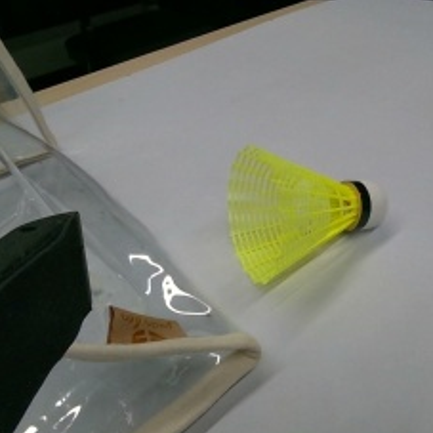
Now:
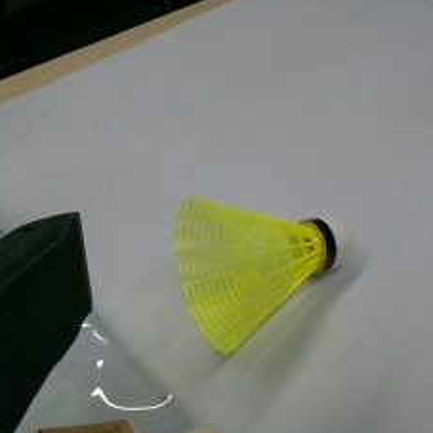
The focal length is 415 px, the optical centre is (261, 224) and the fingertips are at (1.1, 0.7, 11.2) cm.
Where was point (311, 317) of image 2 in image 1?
[344, 267]
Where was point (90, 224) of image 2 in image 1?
[155, 184]
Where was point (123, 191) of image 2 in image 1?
[186, 158]
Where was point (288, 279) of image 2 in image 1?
[325, 227]
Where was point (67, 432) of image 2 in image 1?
[131, 314]
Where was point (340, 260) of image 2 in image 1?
[373, 220]
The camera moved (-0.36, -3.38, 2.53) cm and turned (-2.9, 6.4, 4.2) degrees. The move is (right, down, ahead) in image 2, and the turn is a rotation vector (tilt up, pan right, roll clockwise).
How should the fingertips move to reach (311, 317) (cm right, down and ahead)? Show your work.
Match in image 1: (344, 267)
Lens distortion: small
Without the rotation = (344, 267) rotated by (2.9, -6.4, -4.2) degrees = (299, 241)
Shift in y = 241 - 317 = -76 px
Pixels from centre = 241 - 224 = 17 px
Depth = (focal length × move down - pixels from centre × move ahead) / shift = (415 × (-3.38) - 17 × 2.53) / (-76) = (-1402.7 - 43.01) / (-76) = -1445.71 / (-76) = 19.0 cm
Right of the camera = (x - centre x) × depth / focal length = (311 - 261) × 19.0 / 415 = 2.3 cm
Down from the camera = (y - centre y) × depth / focal length = (317 - 224) × 19.0 / 415 = 4.3 cm
Offset = (right, down, depth) - fingertips = (2.3, 4.3, 19.0) - (1.1, 0.7, 11.2) = (1.2, 3.6, 7.8) cm
If I closed now, would that point be between the fingertips? no
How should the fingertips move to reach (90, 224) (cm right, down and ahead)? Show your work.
Match in image 1: (155, 184)
Lens distortion: small
Without the rotation = (155, 184) rotated by (2.9, -6.4, -4.2) degrees = (100, 171)
Shift in y = 171 - 224 = -53 px
Pixels from centre = 171 - 224 = -53 px
Depth = (focal length × move down - pixels from centre × move ahead) / shift = (415 × (-3.38) - (-53) × 2.53) / (-53) = (-1402.7 - (-134.09)) / (-53) = -1268.61 / (-53) = 23.9 cm
Right of the camera = (x - centre x) × depth / focal length = (90 - 261) × 23.9 / 415 = -9.8 cm
Down from the camera = (y - centre y) × depth / focal length = (224 - 224) × 23.9 / 415 = 0.0 cm
Offset = (right, down, depth) - fingertips = (-9.8, 0.0, 23.9) - (1.1, 0.7, 11.2) = (-10.9, -0.7, 12.7) cm
If I closed now, would that point be between the fingertips? no
